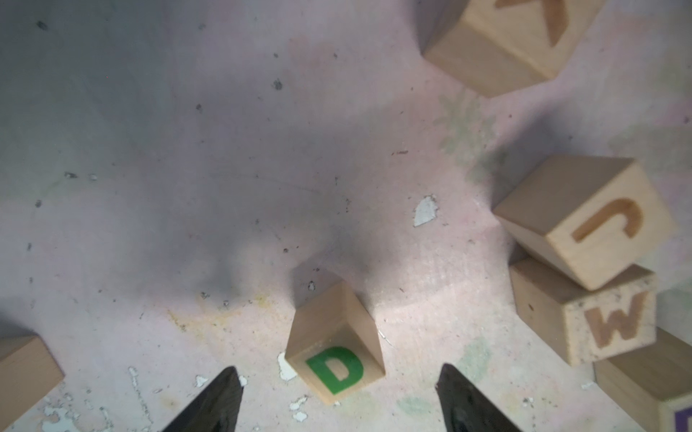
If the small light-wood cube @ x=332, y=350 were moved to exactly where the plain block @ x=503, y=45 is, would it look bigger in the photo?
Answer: yes
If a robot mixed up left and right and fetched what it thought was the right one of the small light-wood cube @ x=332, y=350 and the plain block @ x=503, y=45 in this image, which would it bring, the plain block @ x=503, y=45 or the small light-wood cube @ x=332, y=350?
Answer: the small light-wood cube
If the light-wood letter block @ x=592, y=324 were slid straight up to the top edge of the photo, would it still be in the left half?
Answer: no
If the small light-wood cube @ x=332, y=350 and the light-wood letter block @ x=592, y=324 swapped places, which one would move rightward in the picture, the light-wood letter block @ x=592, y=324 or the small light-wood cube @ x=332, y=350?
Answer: the small light-wood cube
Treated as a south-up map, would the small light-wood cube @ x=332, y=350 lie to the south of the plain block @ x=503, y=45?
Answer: no
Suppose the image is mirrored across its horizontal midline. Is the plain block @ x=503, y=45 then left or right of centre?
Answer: right
